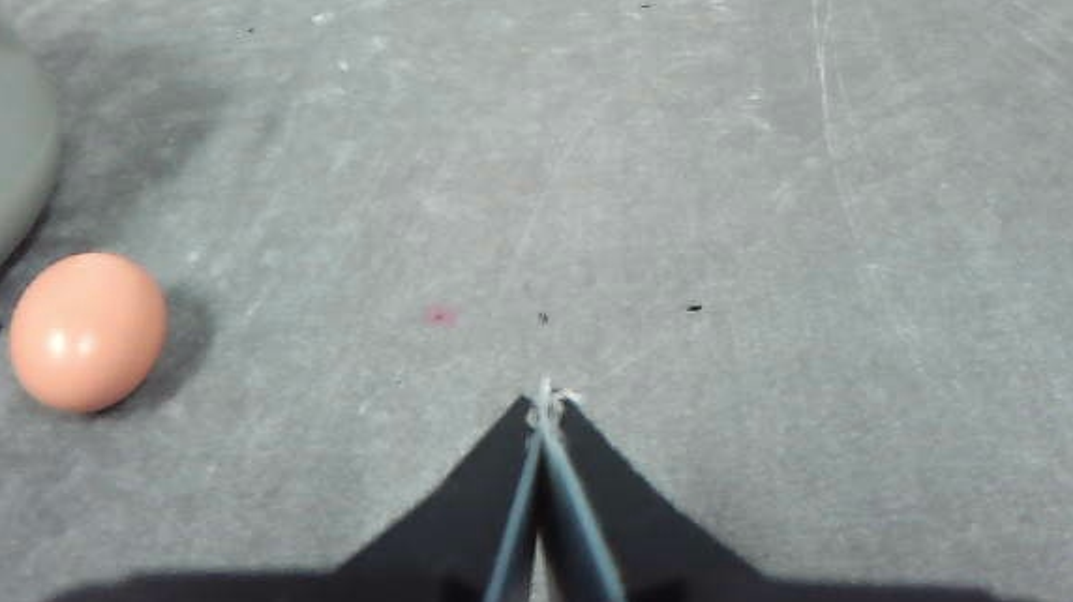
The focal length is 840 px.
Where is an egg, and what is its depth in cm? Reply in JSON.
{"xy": [89, 331], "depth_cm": 25.1}
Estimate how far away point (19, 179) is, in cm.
30.9
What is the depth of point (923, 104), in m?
0.376
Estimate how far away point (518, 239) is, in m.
0.324
